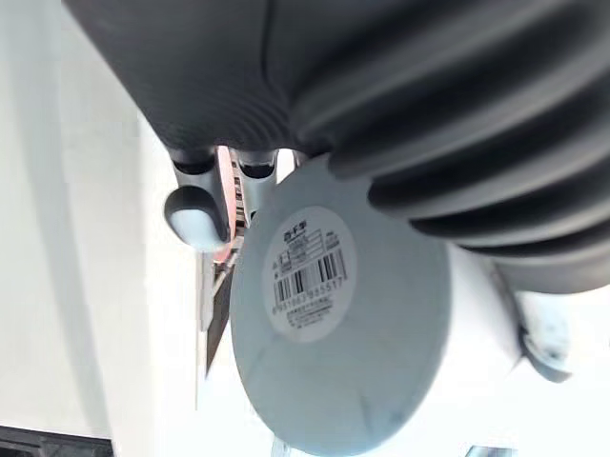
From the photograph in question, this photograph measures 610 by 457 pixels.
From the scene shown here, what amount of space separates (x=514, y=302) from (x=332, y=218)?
54mm

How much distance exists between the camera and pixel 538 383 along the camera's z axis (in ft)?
0.277

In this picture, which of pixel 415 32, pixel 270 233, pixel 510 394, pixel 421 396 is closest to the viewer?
pixel 415 32

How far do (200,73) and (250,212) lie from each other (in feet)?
0.324

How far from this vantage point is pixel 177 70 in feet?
0.200

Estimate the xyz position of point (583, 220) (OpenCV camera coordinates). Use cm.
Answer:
(4.6, -0.3, 5.0)

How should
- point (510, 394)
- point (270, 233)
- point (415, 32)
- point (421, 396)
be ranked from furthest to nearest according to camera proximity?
point (270, 233), point (510, 394), point (421, 396), point (415, 32)

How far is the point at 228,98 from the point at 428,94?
0.045 meters

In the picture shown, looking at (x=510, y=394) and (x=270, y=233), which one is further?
(x=270, y=233)

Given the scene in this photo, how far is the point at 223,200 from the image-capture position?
0.415 feet

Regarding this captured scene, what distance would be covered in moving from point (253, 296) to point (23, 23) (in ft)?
0.667

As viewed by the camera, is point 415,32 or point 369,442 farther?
point 369,442

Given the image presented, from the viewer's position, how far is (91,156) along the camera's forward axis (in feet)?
0.625

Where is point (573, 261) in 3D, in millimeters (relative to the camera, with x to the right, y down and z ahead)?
(52, 5, 58)

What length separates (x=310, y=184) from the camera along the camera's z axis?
10.3 centimetres

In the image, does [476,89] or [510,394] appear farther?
[510,394]

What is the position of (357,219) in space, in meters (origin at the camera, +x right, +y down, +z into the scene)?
(0.013, -0.005, 0.085)

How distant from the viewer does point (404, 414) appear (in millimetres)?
64

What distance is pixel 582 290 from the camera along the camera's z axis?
0.063m

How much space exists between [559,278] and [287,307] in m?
0.073

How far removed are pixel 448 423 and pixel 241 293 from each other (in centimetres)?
8.5

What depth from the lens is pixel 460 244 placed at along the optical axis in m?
0.063

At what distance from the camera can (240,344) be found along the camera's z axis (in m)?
0.117
